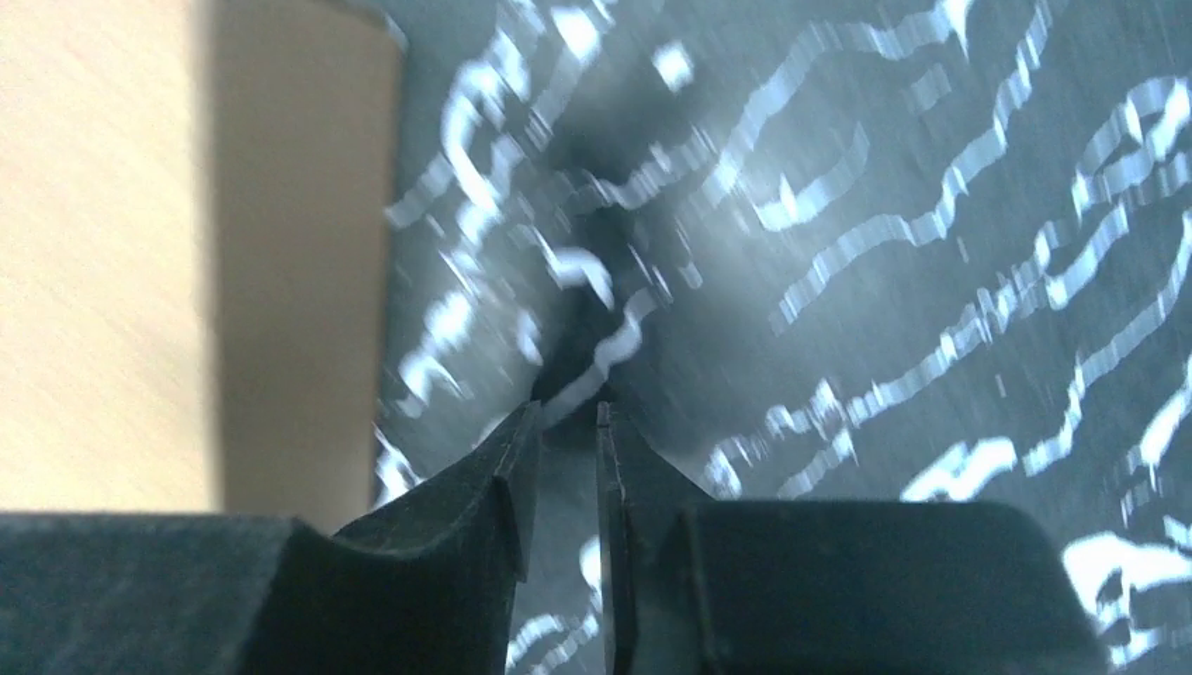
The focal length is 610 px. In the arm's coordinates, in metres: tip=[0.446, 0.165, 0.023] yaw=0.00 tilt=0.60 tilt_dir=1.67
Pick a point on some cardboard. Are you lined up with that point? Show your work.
Cardboard: pixel (200, 113)
Where the gripper would land if lowered vertically: (567, 408)
Offset right in the image ≈ -0.081 m
Offset up in the image ≈ 0.071 m
Image right, in the arm's axes = (cos(yaw), sin(yaw)) = (cos(0.00), sin(0.00)) = (1.000, 0.000)
Image up, in the arm's axes = (-sin(yaw), cos(yaw)) = (0.000, 1.000)
Move = offset right × image right + offset up × image up = -0.081 × (1.000, 0.000) + 0.071 × (0.000, 1.000) = (-0.081, 0.071) m
Goal = tip + move = (0.446, 0.165) + (-0.081, 0.071) = (0.365, 0.236) m
Distance to move = √((-0.081)² + 0.071²) = 0.108 m
Lined up (within 0.02 m)? 0.108 ≥ 0.02, so no
